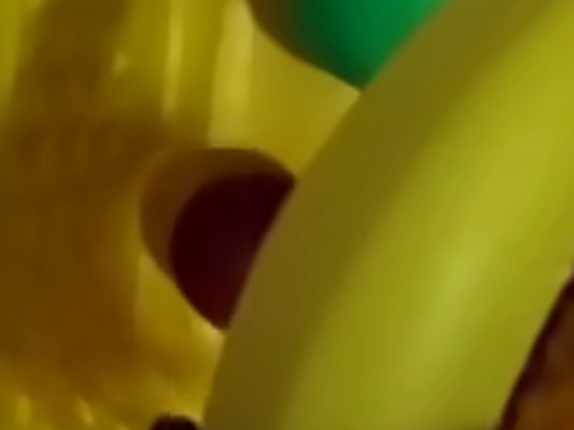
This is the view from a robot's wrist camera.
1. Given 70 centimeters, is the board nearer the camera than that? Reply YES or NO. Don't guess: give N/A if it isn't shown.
N/A
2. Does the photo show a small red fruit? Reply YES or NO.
YES
